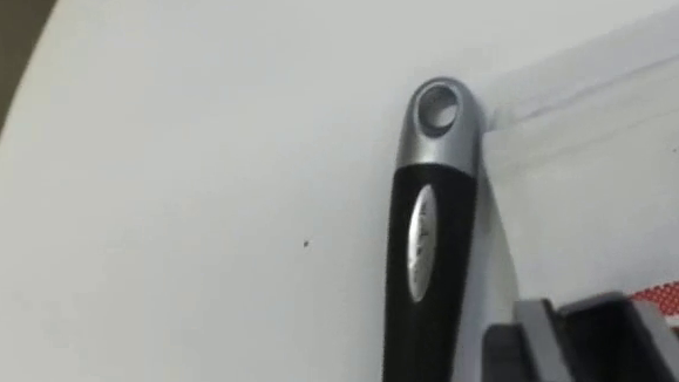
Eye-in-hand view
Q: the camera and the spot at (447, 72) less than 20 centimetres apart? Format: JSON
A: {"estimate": false}
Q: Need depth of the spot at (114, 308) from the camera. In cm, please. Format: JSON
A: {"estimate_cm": 34.8}
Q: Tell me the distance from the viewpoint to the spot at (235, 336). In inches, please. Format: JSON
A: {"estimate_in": 13.0}
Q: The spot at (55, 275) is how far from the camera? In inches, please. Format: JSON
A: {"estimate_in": 14.1}
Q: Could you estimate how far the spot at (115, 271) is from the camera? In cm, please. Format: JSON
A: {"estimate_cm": 34.9}
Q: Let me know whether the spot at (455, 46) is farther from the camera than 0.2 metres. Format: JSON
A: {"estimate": true}
